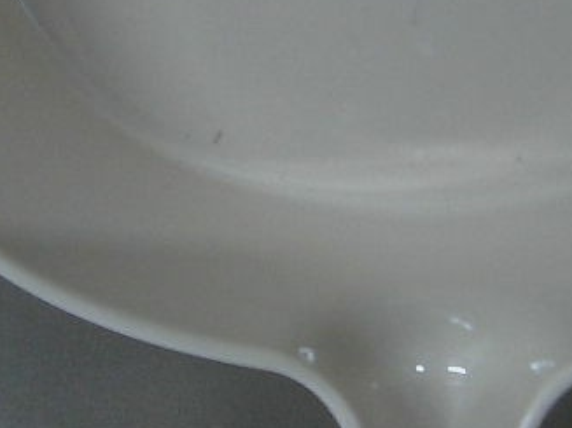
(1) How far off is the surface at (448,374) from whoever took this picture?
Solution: Roughly 163 millimetres.
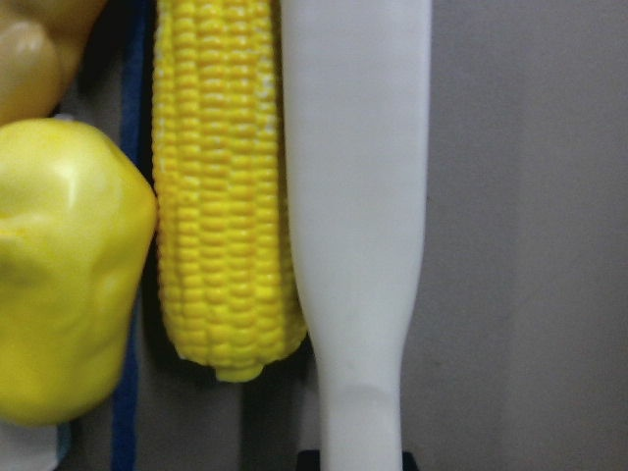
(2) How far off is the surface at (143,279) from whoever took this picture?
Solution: Roughly 173 millimetres.
